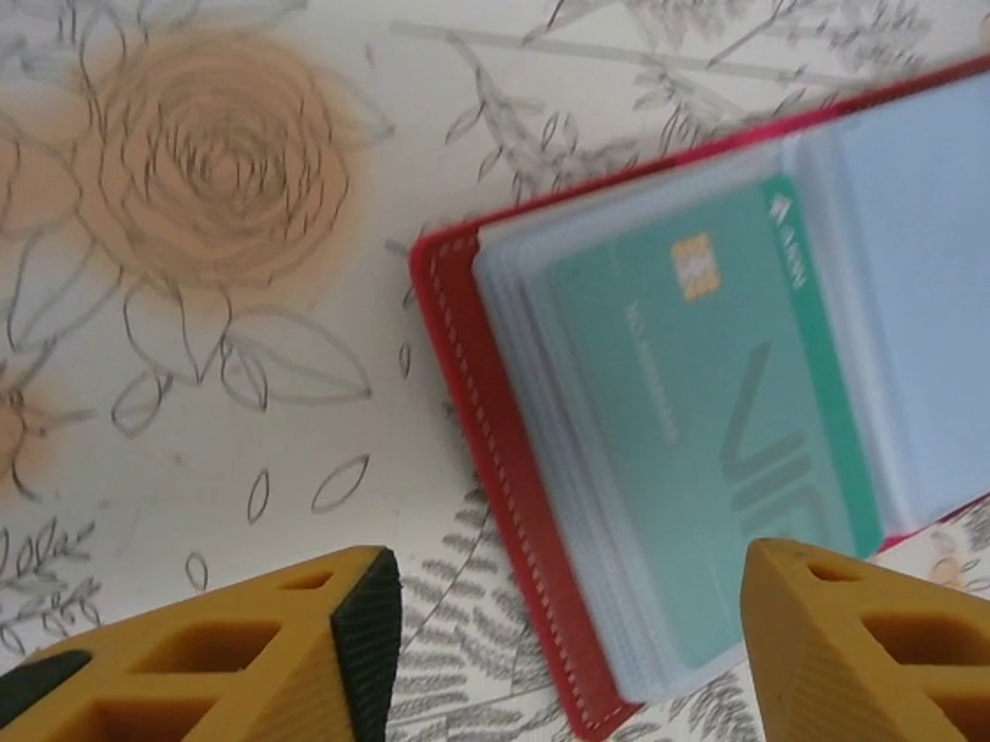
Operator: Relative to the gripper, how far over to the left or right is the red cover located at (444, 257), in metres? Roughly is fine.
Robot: 0.02 m to the left
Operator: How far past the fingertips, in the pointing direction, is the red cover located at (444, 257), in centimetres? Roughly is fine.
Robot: 4 cm
